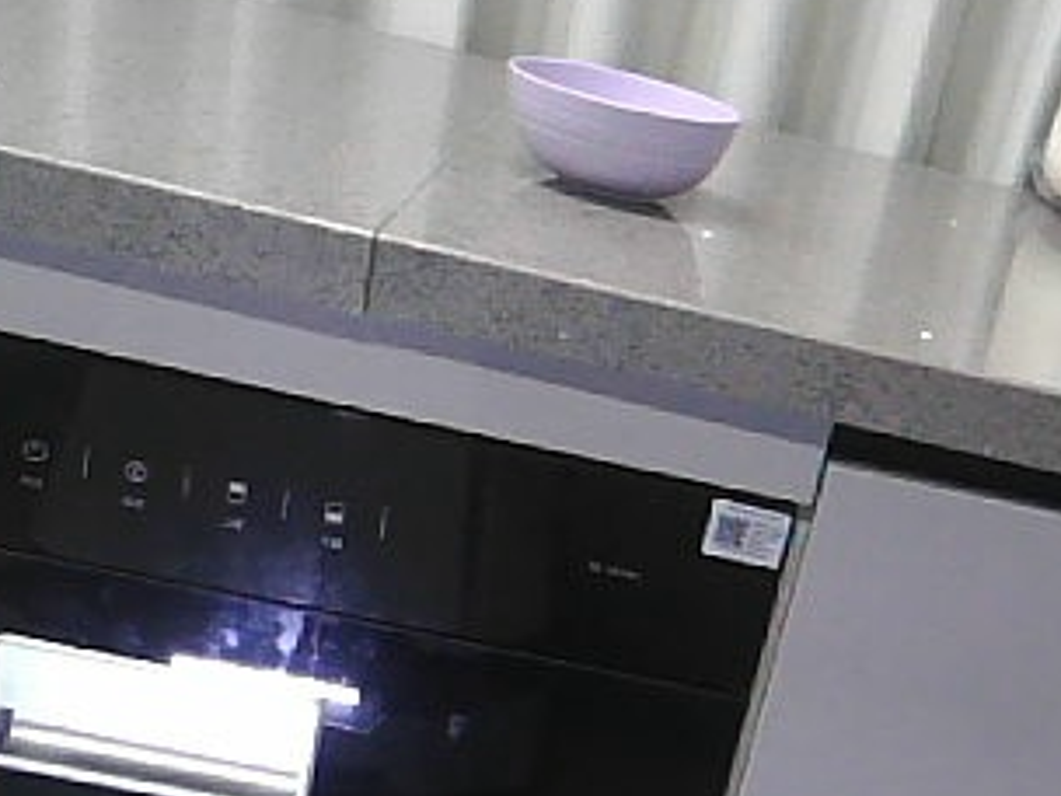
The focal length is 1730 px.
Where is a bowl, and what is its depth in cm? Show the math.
Pixel: (622, 134)
Opposite edges: (510, 105), (717, 157)
Size in pixels = sqrt((717 - 510)**2 + (157 - 105)**2) = 213 px
True size ~ 11.8 cm
Depth = focal length * true size / size in pixels = 1730 * 11.8 / 213 = 95.8 cm
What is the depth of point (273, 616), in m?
0.889
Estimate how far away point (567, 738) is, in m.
0.920
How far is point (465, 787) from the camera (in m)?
0.930
